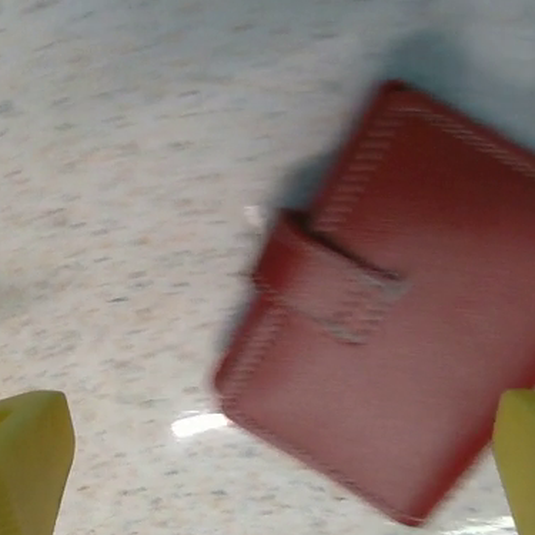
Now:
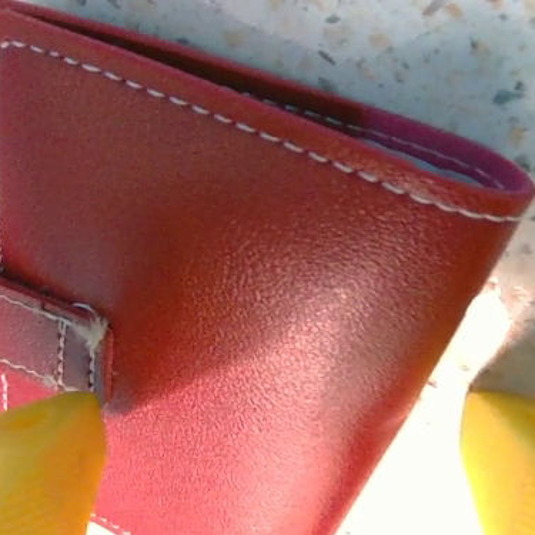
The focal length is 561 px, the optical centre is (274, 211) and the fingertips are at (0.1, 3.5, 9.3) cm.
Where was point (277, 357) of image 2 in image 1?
[516, 310]
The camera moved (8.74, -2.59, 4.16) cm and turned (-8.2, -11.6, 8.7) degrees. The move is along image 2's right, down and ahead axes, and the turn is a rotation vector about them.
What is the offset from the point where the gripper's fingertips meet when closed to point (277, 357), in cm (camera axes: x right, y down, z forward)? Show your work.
In image 1: (516, 310)
Lens distortion: small
Corrected for the turn = (516, 310) rotated by (8.2, 11.6, -8.7) degrees = (670, 185)
Parallax in x = 670 - 277 = 393 px
Pixels from centre = 670 - 274 = 396 px
Depth = (focal length * move right - pixels from centre * move ahead) / parallax = (561 * 8.74 - 396 * 4.16) / 393 = (4903.14 - 1647.36) / 393 = 3255.78 / 393 = 8.3 cm
Right of the camera = (x - centre x) * depth / focal length = (277 - 274) * 8.3 / 561 = 0.0 cm
Down from the camera = (y - centre y) * depth / focal length = (357 - 211) * 8.3 / 561 = 2.2 cm
Offset = (right, down, depth) - fingertips = (0.0, 2.2, 8.3) - (0.1, 3.5, 9.3) = (-0.1, -1.3, -1.0) cm
Between the fingers? maybe
